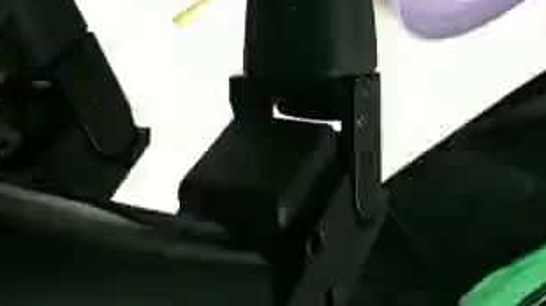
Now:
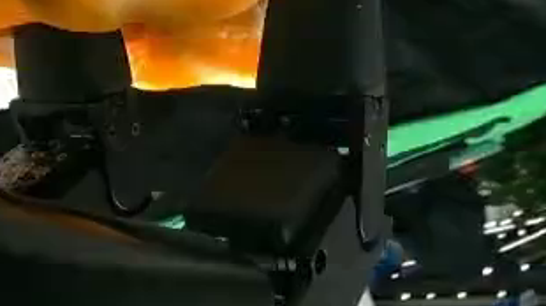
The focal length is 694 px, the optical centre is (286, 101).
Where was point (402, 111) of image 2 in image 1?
[541, 234]
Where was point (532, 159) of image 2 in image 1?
out of view
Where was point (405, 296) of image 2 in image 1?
out of view
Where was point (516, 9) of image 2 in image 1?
out of view
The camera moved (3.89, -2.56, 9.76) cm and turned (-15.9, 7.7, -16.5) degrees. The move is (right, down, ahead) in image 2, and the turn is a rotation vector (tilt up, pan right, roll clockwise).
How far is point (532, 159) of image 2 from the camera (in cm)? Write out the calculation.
Same point in image 1: out of view, so can't triangulate
Depth by eye ≈ 400.2 cm
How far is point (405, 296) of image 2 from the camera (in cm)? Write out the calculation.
Same point in image 1: out of view, so can't triangulate
Depth by eye ≈ 536.5 cm
